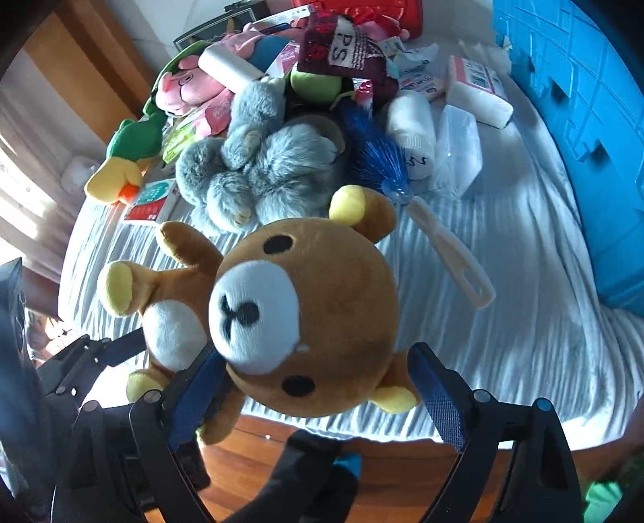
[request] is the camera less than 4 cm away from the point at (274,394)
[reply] No.
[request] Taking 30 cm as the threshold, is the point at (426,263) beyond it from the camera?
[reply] No.
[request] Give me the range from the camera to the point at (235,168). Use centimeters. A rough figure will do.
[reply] 18 cm.
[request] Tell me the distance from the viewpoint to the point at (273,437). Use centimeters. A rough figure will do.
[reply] 76 cm.
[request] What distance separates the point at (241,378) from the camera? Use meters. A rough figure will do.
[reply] 0.09 m.
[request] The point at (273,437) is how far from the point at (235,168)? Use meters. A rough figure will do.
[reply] 0.90 m.
